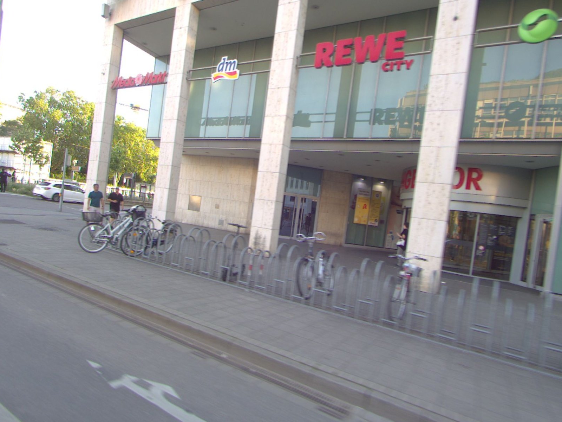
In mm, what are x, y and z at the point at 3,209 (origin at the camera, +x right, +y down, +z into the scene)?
(-13709, -76, 16611)

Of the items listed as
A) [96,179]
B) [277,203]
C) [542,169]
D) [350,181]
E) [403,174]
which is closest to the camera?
[277,203]

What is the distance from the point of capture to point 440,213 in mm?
9046

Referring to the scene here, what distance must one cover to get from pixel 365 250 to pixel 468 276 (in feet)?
21.9

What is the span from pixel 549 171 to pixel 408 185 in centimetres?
490

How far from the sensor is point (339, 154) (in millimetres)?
14939

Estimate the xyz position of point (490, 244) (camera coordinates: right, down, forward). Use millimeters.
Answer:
(7976, 1246, 13493)

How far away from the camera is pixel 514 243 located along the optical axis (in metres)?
16.5

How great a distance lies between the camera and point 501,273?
16.4 metres

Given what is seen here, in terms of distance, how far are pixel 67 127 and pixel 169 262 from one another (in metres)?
79.3

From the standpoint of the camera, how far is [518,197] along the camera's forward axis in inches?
512

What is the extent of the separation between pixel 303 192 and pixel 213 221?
18.3 ft

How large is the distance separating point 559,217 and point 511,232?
3.03m

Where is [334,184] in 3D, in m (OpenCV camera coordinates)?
(3.12, -1.47, 20.47)

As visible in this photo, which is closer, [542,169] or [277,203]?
[277,203]

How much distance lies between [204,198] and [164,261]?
43.6ft

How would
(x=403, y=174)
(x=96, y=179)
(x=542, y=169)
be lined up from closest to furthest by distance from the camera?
(x=542, y=169), (x=96, y=179), (x=403, y=174)

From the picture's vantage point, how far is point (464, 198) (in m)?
13.6

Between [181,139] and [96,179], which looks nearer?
[181,139]

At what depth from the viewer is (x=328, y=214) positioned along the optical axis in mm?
20409

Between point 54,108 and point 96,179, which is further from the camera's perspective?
point 54,108

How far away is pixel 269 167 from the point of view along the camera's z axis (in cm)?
1167

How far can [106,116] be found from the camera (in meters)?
16.6
